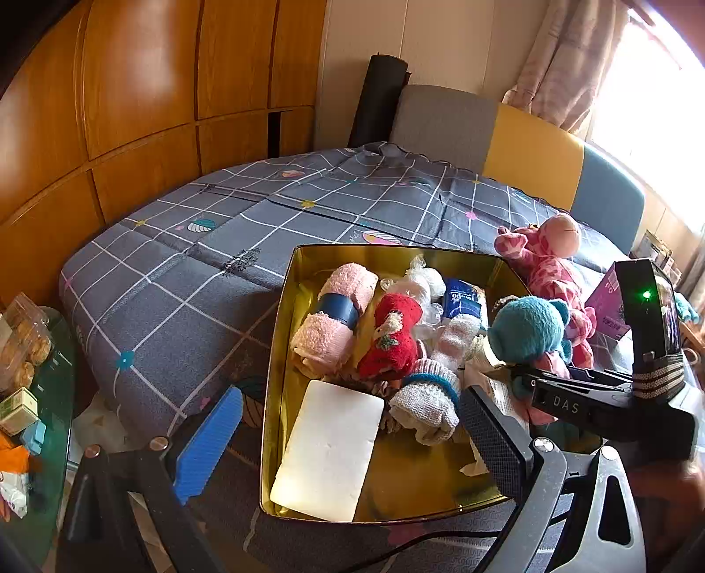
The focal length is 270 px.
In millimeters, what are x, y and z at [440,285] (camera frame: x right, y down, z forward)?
(98, -24, 283)

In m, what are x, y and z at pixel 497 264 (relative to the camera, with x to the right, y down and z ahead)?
(0.201, -0.059, 0.327)

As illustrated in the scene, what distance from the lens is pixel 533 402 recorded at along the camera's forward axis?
14.0 centimetres

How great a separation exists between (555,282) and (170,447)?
369 mm

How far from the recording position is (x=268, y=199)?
1.638 ft

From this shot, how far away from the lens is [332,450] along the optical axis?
0.534ft

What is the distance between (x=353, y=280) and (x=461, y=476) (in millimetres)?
208

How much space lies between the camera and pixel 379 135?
0.95 m

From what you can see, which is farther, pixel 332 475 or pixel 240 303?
pixel 240 303

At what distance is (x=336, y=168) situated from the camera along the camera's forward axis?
0.70m

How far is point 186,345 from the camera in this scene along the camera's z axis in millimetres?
244

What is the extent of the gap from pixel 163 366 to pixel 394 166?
79.8cm

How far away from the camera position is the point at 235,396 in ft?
0.33

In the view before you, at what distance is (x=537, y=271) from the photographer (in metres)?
0.31

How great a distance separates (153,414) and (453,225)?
1.848 ft

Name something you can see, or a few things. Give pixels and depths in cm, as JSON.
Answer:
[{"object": "bed", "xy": [176, 287], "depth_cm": 30.4}]

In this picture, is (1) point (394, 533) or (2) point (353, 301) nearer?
(1) point (394, 533)

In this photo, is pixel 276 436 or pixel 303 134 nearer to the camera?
pixel 276 436
